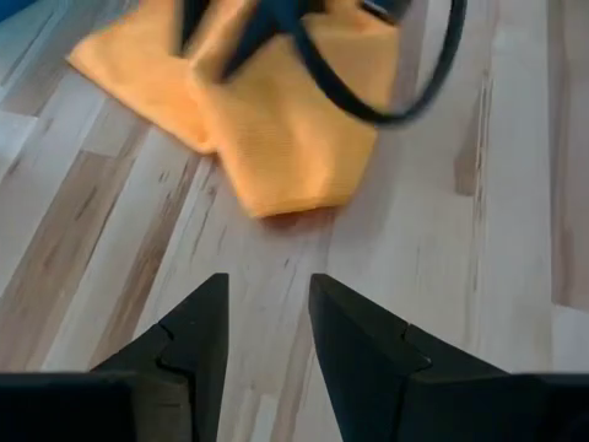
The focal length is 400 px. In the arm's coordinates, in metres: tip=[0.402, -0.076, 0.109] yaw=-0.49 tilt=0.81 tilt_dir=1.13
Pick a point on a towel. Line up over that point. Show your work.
Towel: pixel (261, 135)
Spot straight below the gripper: (272, 357)
Error right in the picture ≈ -0.002 m
Error up in the picture ≈ 0.126 m
Picture right, in the arm's axes = (cos(yaw), sin(yaw)) = (cos(-0.49), sin(-0.49)) = (0.882, -0.471)
Picture up, in the arm's axes = (-sin(yaw), cos(yaw)) = (0.471, 0.882)
Move = error right × picture right + error up × picture up = -0.002 × (0.882, -0.471) + 0.126 × (0.471, 0.882) = (0.058, 0.112) m
New position = tip + move = (0.402, -0.076) + (0.058, 0.112) = (0.460, 0.036) m
Distance to move = √(0.058² + 0.112²) = 0.126 m
Lined up already (within 0.02 m)? 0.126 ≥ 0.02, so no
